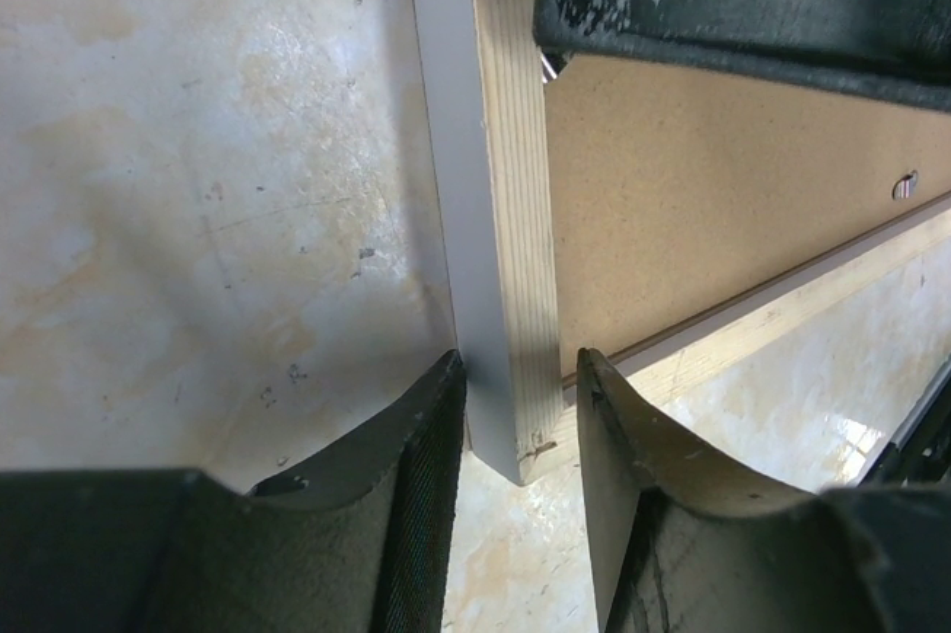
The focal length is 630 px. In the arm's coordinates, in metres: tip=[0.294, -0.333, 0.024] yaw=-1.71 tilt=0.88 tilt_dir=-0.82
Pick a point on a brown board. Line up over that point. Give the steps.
Brown board: pixel (724, 173)
Going straight down, the gripper lands at: (518, 365)
Offset right in the image ~ 0.089 m
Offset up in the image ~ 0.043 m
Image right, in the arm's axes = (cos(yaw), sin(yaw)) = (cos(-1.71), sin(-1.71)) = (-0.139, -0.990)
Image up, in the arm's axes = (-sin(yaw), cos(yaw)) = (0.990, -0.139)
Move = offset right * image right + offset up * image up = 0.089 * (-0.139, -0.990) + 0.043 * (0.990, -0.139) = (0.030, -0.094) m
New position = tip + move = (0.294, -0.333) + (0.030, -0.094) = (0.324, -0.427) m
Length of the move = sqrt(0.030**2 + (-0.094)**2) = 0.099 m
Lined up to begin with (within 0.02 m)? 0.099 >= 0.02, so no
